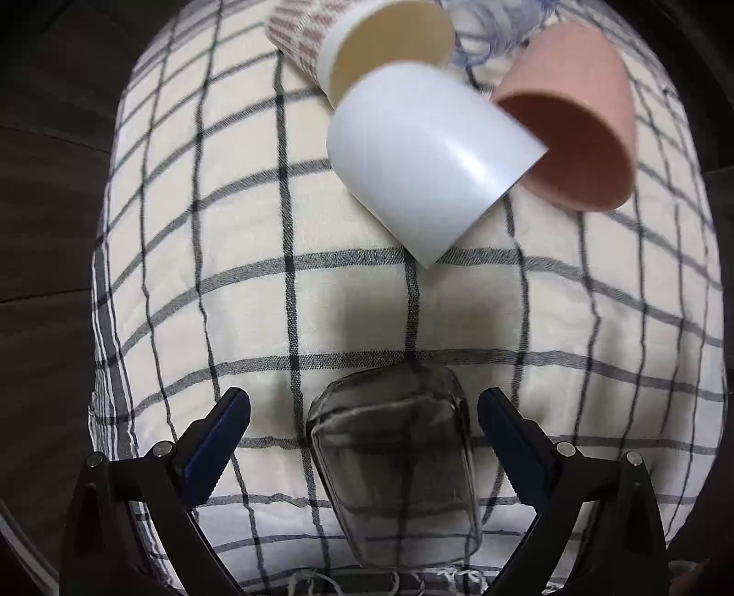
Which is closer to the camera if you compare the checked cloth at (229, 274) and the white cup at (426, 160)?
the white cup
Check whether the spot at (137, 290) lies at a greater depth than the spot at (281, 175). (Y/N)
Y
Roughly how far is the checked cloth at (229, 274) from the white cup at (426, 160) in the actual scene?
about 12.1 centimeters
Checking: how far is the spot at (197, 117) from my camera right now?
about 13.5 centimeters
i need the depth for the spot at (394, 233)
about 10.0 centimeters
Find the distance between the spot at (333, 524) and the spot at (236, 139).
about 26.4 centimeters
Work out how far the spot at (497, 362) is from the camera's viewpoint.
about 13.1 centimeters
